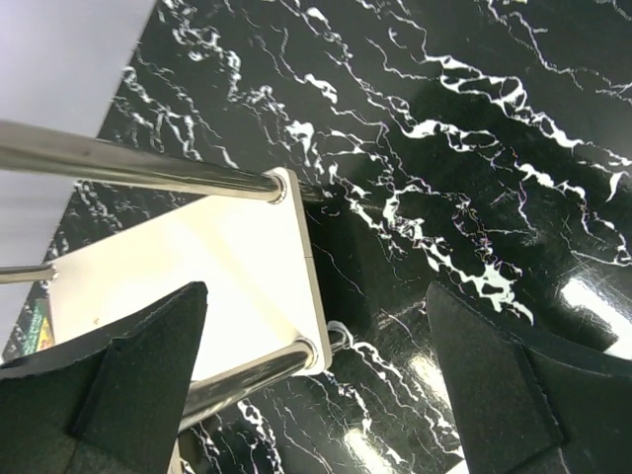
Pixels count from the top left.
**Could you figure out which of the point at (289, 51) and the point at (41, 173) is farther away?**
the point at (289, 51)

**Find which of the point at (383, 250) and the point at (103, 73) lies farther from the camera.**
the point at (103, 73)

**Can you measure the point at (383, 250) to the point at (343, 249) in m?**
0.046 metres

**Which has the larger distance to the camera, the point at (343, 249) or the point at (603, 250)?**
the point at (343, 249)

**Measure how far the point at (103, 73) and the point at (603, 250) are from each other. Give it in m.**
0.692 metres

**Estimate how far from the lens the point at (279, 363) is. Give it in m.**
0.322 metres

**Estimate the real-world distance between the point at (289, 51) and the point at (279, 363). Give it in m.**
0.345 metres

